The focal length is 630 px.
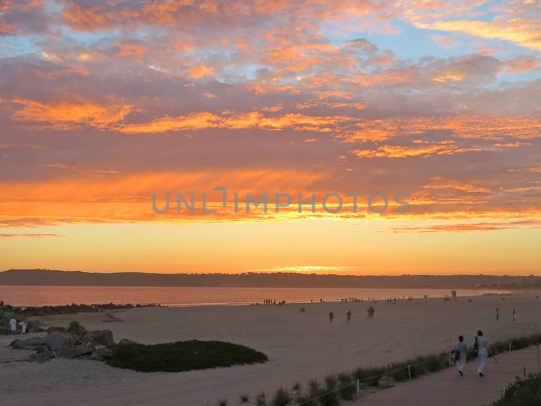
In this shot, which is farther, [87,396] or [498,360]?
[498,360]

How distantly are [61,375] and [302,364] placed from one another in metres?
10.4

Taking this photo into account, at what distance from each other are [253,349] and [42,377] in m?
13.8

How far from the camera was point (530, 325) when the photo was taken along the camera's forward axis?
5429cm

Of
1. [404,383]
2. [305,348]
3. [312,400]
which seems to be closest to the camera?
[312,400]

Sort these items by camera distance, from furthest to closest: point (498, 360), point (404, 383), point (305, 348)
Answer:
point (305, 348) → point (498, 360) → point (404, 383)

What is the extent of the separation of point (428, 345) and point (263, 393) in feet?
72.5

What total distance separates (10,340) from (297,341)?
17.8m

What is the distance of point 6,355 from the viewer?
2920cm

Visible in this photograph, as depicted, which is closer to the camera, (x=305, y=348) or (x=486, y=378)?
(x=486, y=378)

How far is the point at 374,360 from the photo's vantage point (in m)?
29.7

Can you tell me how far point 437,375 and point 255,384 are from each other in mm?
6197

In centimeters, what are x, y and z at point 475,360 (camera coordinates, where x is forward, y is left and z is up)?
(2455, -801, -619)

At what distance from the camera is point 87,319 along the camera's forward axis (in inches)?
2759

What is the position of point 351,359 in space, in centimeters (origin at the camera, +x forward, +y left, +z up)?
(3041, -391, -757)

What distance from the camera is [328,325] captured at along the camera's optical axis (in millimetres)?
57754

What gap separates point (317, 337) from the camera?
45056 millimetres

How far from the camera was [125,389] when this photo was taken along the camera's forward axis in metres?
21.5

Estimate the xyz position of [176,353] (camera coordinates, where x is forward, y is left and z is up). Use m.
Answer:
(29.64, 4.39, -7.06)

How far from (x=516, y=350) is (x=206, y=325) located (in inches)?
1400

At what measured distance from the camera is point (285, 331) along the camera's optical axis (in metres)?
51.4

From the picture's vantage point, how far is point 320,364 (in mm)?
28389
